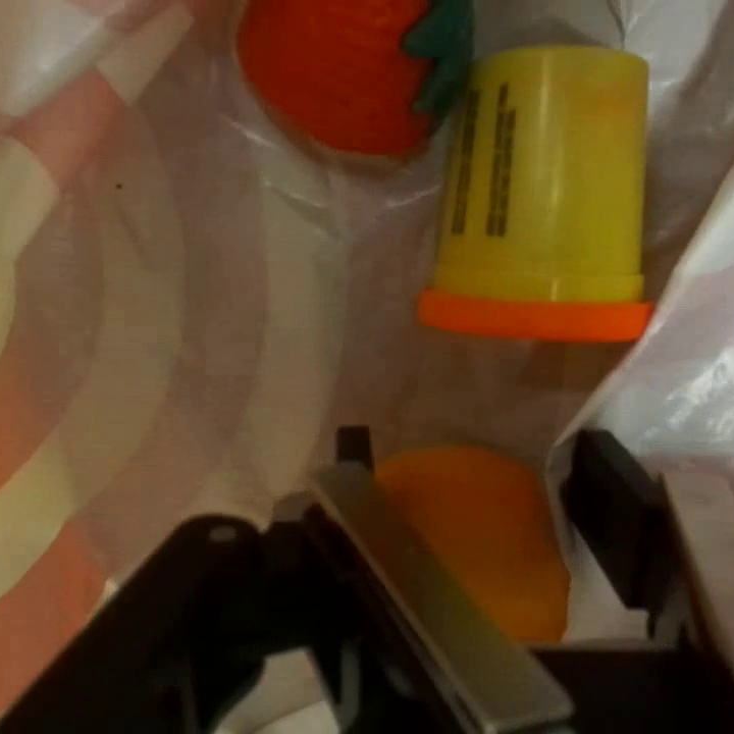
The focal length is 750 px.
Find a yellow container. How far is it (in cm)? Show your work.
Pixel: (537, 261)
Opposite edges: (534, 48), (534, 338)
Span in the image = 338 - 48 = 290 px
Real span ~ 5.5 cm
Depth = focal length * real span / span in the image = 750 * 5.5 / 290 = 14.2 cm
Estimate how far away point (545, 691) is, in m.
0.075
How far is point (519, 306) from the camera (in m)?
0.145
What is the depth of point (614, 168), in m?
0.144
